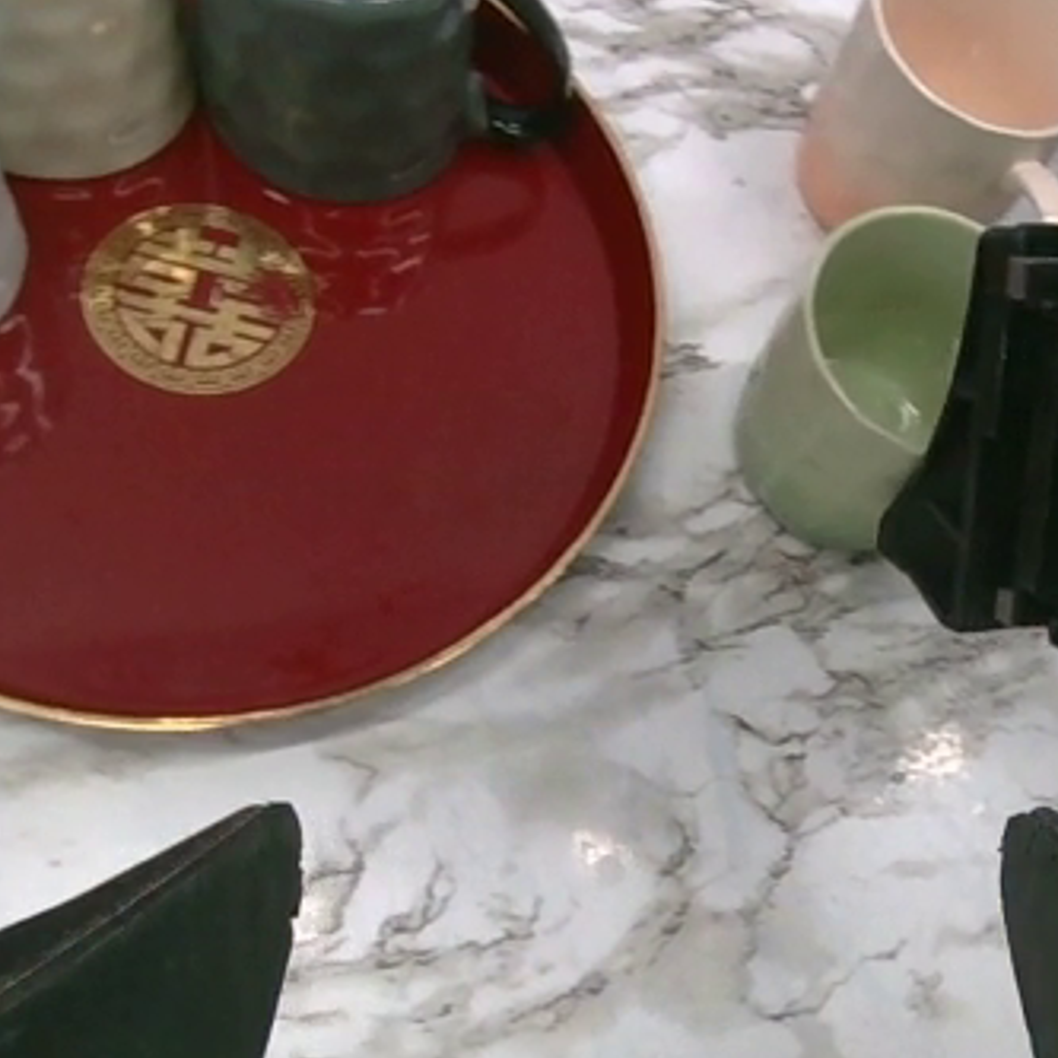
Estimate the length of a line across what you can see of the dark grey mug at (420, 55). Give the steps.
Physical size ≈ 11.7 cm
Opposite edges: (198, 55), (567, 55)
Apparent size = 567 - 198 = 369 px
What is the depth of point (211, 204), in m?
0.41
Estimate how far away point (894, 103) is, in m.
0.41
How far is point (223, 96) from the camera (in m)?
0.40
